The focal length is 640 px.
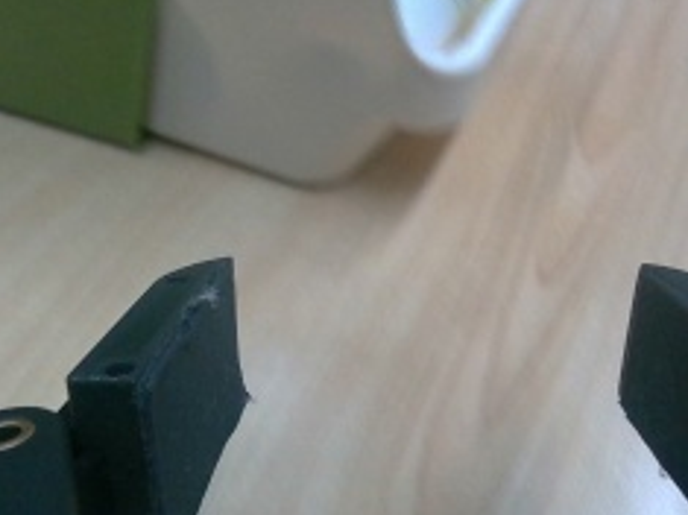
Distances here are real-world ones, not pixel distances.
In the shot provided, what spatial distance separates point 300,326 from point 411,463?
5.0 cm

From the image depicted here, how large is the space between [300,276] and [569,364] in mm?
79

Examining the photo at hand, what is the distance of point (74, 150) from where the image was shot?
232 mm

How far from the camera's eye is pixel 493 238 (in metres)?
0.194

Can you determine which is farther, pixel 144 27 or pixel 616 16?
pixel 616 16

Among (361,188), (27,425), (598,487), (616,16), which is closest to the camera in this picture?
(27,425)

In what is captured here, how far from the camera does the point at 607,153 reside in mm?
218

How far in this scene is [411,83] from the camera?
6.50 inches

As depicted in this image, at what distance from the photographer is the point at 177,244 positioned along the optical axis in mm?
199

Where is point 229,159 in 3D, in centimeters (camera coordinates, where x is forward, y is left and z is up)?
(22.4, 3.9, 3.4)

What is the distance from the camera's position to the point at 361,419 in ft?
0.514

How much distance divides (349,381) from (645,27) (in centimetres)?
21.2

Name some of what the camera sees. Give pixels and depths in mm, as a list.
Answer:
- box wall [282,68]: 180 mm

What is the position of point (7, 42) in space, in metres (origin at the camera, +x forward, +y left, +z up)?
(0.221, 0.112, 0.072)

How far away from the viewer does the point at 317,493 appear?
14.5cm

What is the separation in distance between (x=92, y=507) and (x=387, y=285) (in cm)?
12.2

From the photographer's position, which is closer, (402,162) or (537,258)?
(537,258)

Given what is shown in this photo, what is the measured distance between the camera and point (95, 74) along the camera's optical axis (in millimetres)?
212
